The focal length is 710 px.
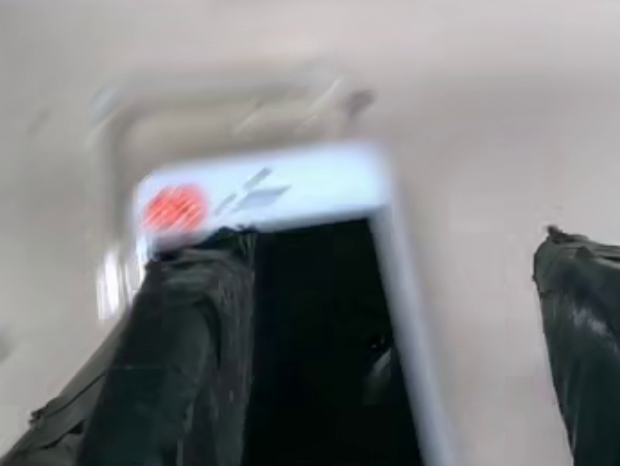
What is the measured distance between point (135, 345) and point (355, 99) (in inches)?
4.92

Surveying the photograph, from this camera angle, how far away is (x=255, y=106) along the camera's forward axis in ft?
0.58

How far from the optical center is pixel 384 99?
182 millimetres

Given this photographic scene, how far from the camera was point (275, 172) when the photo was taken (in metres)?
0.17

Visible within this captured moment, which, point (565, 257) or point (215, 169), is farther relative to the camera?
point (215, 169)

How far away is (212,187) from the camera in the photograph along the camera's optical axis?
0.17 meters

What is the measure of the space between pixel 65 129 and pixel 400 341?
0.303 feet

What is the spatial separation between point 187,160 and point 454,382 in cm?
8.1

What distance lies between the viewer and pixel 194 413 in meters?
0.07

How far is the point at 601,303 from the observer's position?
7.8cm

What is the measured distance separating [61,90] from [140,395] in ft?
0.41

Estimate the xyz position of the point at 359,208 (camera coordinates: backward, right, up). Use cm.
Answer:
(-16.8, 1.2, 0.6)

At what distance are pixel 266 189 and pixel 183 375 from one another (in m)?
0.10

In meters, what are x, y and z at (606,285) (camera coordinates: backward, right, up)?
(-0.079, 0.033, -0.006)

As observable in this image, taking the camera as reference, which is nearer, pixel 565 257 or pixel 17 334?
pixel 565 257

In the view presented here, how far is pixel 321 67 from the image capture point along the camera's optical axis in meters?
0.18

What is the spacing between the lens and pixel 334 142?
0.18 meters

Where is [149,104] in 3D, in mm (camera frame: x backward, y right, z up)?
(-173, -39, 32)

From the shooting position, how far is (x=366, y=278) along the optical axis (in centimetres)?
16.2
